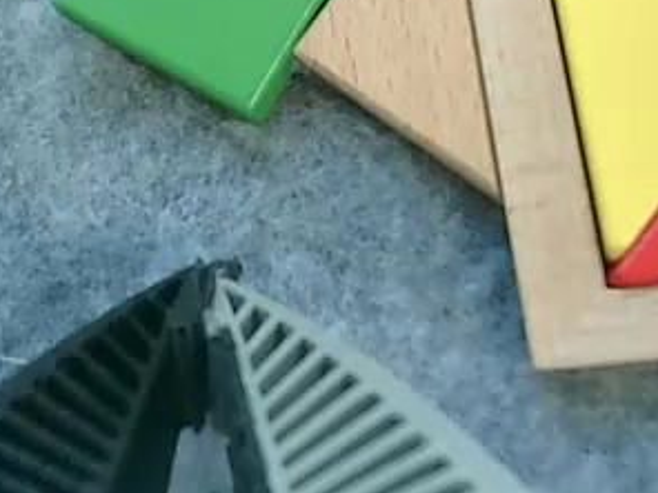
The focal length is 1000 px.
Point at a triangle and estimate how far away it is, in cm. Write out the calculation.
Location: (410, 38)
Edges: (296, 55), (469, 26)
Apparent span = √((469 − 296)² + (55 − 26)²) = 175 px
Real span ≈ 2.4 cm
Depth = focal length × real span ÷ apparent span = 1000 × 2.4 ÷ 175 = 13.7 cm
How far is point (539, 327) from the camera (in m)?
0.13
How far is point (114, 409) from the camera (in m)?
0.10
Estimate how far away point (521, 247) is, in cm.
12.9
